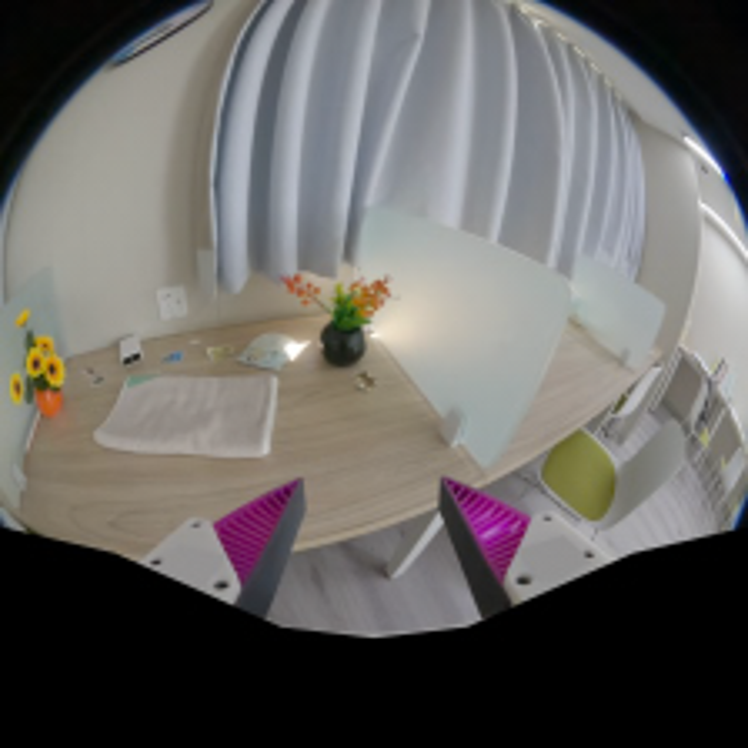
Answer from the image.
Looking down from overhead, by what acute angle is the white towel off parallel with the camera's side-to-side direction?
~11 degrees
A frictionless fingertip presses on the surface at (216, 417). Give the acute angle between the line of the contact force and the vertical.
~4 degrees
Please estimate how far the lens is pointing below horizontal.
~36 degrees
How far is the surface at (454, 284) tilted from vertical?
~3 degrees
